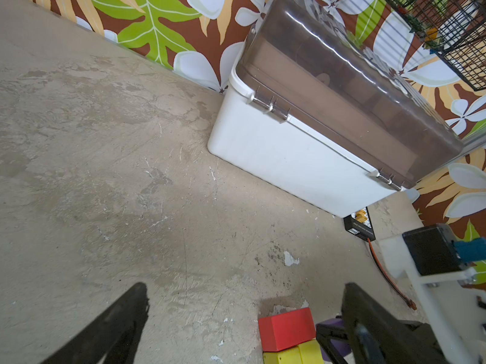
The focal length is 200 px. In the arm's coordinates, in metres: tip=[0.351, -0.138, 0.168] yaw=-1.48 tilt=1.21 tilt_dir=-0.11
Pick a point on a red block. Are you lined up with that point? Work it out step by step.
Red block: pixel (288, 329)
Where the gripper would land, going straight down: (166, 332)
Offset right in the picture ≈ 0.125 m
Offset up in the picture ≈ 0.004 m
Picture right, in the arm's axes = (cos(yaw), sin(yaw)) = (cos(-1.48), sin(-1.48)) = (0.091, -0.996)
Picture up, in the arm's axes = (-sin(yaw), cos(yaw)) = (0.996, 0.091)
Move = offset right * picture right + offset up * picture up = 0.125 * (0.091, -0.996) + 0.004 * (0.996, 0.091) = (0.015, -0.124) m
Goal = tip + move = (0.351, -0.138) + (0.015, -0.124) = (0.366, -0.262) m
Length of the move = sqrt(0.015^2 + (-0.124)^2) = 0.125 m
Lined up (within 0.02 m)? 0.125 >= 0.02, so no
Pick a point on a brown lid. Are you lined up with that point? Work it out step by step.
Brown lid: pixel (328, 80)
Where the gripper would land, going straight down: (166, 332)
Offset right in the picture ≈ 0.093 m
Offset up in the picture ≈ 0.213 m
Picture right, in the arm's axes = (cos(yaw), sin(yaw)) = (cos(-1.48), sin(-1.48)) = (0.091, -0.996)
Picture up, in the arm's axes = (-sin(yaw), cos(yaw)) = (0.996, 0.091)
Move = offset right * picture right + offset up * picture up = 0.093 * (0.091, -0.996) + 0.213 * (0.996, 0.091) = (0.221, -0.073) m
Goal = tip + move = (0.351, -0.138) + (0.221, -0.073) = (0.572, -0.211) m
Length of the move = sqrt(0.221^2 + (-0.073)^2) = 0.233 m
Lined up (within 0.02 m)? 0.233 >= 0.02, so no
